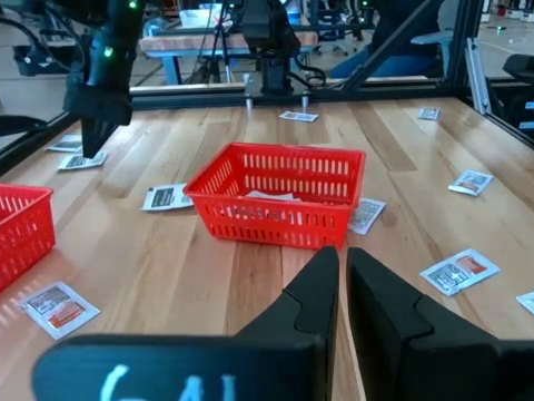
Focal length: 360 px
Looking down the gripper's axis, the fingertips are behind the white packet seen at (56, 306) by 13.8 cm.
The off-center distance of the red basket seen at (317, 173) from the gripper centerline is 0.8 cm left.
The fingertips would draw even with the red basket seen at (317, 173) after a forward move of 27.4 cm.
Centering the tool tip on the white packet seen at (56, 306) calls for a sideways translation of 21.3 cm left.
To aim directly at the white packet seen at (56, 306), the end effector must shift, in its own camera frame, down.
